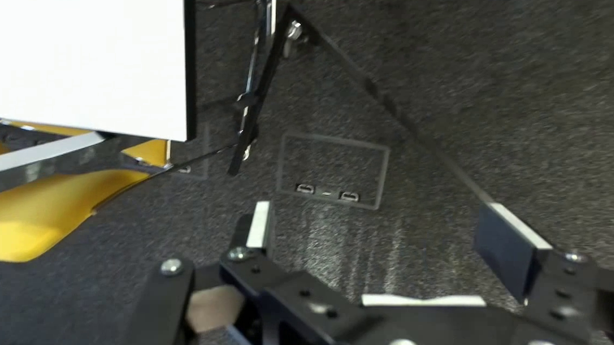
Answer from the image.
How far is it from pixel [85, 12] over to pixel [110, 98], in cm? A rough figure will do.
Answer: 10 cm.
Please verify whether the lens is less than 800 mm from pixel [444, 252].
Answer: Nope.
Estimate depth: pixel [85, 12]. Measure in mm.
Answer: 420 mm.
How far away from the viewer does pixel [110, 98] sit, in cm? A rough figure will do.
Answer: 45 cm.
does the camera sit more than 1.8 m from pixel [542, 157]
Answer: Nope.
